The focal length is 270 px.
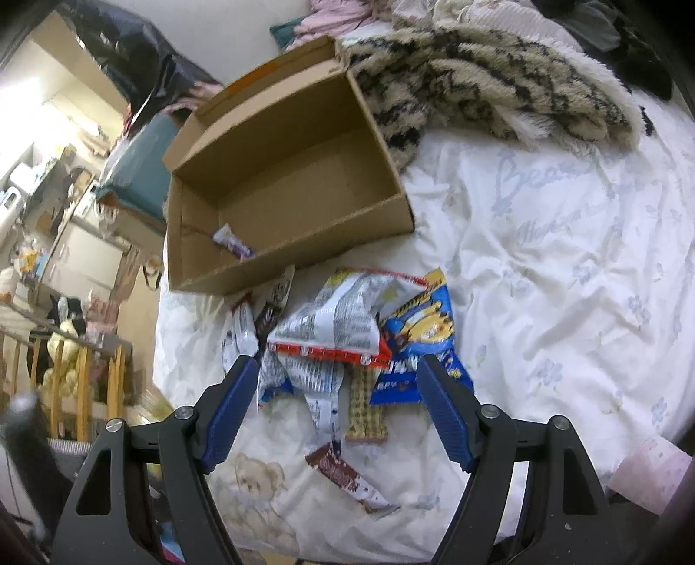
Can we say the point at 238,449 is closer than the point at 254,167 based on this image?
Yes

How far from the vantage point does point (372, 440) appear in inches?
7.86

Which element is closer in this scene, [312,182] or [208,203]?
[312,182]

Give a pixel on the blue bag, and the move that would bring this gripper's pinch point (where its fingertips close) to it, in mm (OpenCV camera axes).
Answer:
[424, 335], offset (64, -2, 60)

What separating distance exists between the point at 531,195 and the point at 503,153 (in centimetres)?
7.1

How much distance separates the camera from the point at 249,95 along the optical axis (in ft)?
1.197

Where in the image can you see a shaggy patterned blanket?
[487,70]

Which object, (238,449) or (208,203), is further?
(208,203)

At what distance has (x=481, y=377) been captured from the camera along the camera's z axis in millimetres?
183

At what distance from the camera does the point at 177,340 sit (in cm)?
37.0

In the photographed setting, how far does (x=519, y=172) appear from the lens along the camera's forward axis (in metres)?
0.221

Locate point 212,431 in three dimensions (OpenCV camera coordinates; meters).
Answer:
(-0.038, 0.044, 0.067)

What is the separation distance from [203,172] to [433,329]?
362 mm

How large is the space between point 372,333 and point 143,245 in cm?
112.2

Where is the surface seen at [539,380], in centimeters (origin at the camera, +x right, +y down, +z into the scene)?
(16.0, 7.2, 15.8)

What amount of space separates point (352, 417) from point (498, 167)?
29.8 cm

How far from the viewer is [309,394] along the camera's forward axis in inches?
7.88

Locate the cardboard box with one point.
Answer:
(209, 265)

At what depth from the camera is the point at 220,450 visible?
68 mm

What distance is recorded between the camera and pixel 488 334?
19.4 cm
